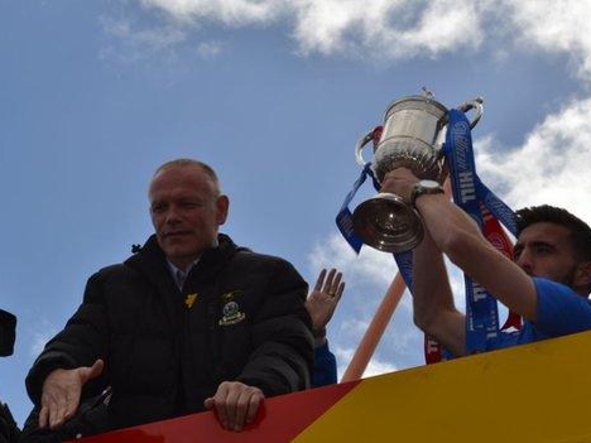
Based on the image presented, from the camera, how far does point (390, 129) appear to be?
340 centimetres

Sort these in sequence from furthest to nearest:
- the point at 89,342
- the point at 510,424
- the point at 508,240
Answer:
the point at 508,240 → the point at 89,342 → the point at 510,424

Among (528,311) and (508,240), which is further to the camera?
(508,240)

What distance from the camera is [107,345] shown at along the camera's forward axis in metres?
3.30

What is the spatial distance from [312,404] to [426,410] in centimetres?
32

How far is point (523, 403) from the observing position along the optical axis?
2401mm

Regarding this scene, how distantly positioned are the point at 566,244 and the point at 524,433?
129cm

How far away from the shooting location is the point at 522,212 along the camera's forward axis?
12.1ft

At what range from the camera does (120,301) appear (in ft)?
10.9

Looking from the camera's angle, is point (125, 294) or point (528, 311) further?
point (125, 294)

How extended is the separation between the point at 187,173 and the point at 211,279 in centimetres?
48

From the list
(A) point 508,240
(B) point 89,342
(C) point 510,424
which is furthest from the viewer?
(A) point 508,240

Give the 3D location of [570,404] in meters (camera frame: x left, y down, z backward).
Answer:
(-0.63, 0.42, -2.36)

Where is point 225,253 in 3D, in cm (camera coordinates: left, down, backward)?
(24, 11, -343)

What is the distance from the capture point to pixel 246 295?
3.24 meters

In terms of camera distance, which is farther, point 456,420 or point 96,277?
point 96,277

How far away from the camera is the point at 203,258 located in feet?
11.0

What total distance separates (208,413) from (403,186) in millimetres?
887

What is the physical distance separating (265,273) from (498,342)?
775mm

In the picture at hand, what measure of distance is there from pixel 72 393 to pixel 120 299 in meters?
0.53

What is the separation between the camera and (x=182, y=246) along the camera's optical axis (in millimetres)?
3443

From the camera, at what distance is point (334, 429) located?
2605 millimetres

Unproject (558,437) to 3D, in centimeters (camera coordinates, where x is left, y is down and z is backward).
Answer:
(-60, 49, -231)
